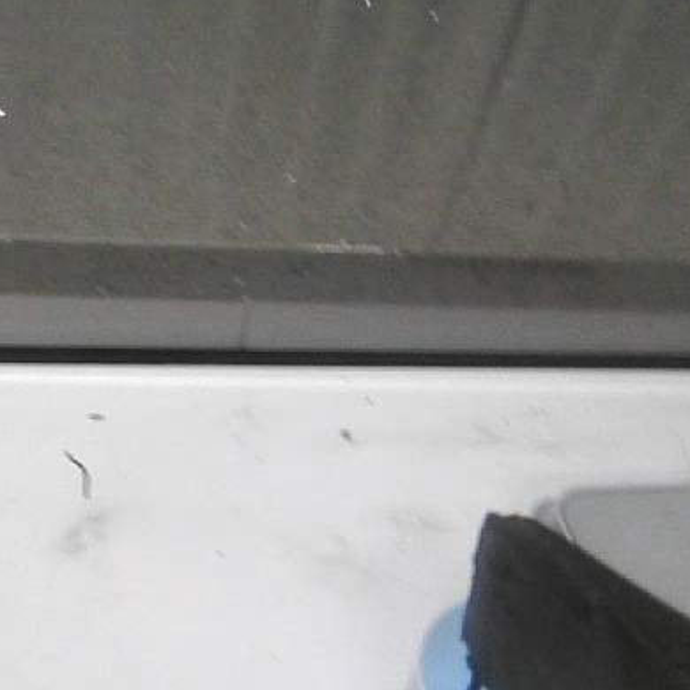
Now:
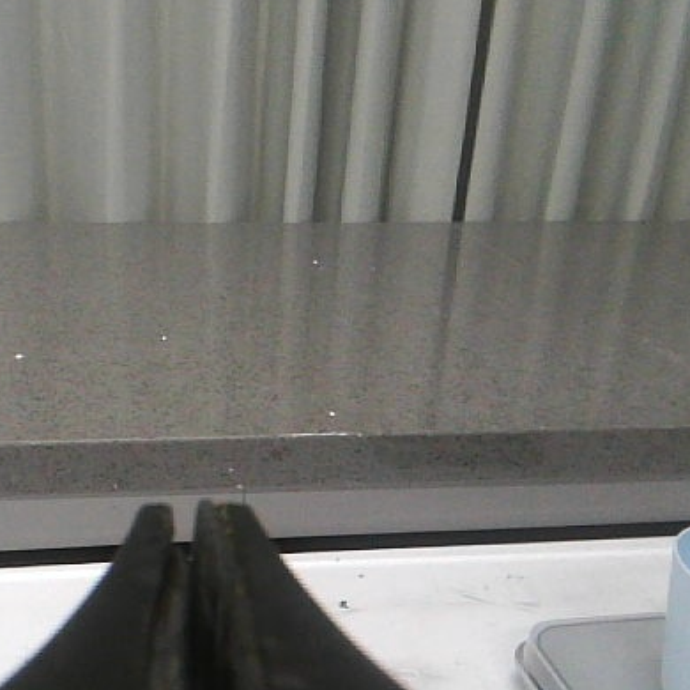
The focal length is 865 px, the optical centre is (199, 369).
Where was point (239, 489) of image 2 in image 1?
[243, 300]
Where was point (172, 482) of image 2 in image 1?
[167, 289]
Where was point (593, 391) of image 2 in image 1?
[677, 208]
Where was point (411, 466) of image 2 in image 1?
[449, 289]
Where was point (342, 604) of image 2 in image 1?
[343, 433]
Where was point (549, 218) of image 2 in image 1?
out of view
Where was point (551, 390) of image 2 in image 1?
[627, 202]
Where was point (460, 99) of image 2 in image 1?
out of view
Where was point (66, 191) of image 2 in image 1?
out of view
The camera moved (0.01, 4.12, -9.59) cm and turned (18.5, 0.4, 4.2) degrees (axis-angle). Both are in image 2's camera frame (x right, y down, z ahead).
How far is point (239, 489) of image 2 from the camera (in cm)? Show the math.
Match in image 1: (243, 300)
Lens distortion: small
Without the rotation = (243, 300) rotated by (-18.5, -0.4, -4.2) degrees = (243, 580)
Parallax in y = 580 - 489 = 91 px
Pixels from centre = 580 - 369 = 211 px
Depth = (focal length * move down - pixels from centre * move ahead) / parallax = (865 * 4.12 - 211 * (-9.59)) / 91 = (3563.8 - (-2023.49)) / 91 = 5587.29 / 91 = 61.4 cm
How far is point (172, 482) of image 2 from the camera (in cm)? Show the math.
Match in image 1: (167, 289)
Lens distortion: small
Without the rotation = (167, 289) rotated by (-18.5, -0.4, -4.2) degrees = (165, 575)
Parallax in y = 575 - 482 = 93 px
Pixels from centre = 575 - 369 = 206 px
Depth = (focal length * move down - pixels from centre * move ahead) / parallax = (865 * 4.12 - 206 * (-9.59)) / 93 = (3563.8 - (-1975.54)) / 93 = 5539.34 / 93 = 59.6 cm
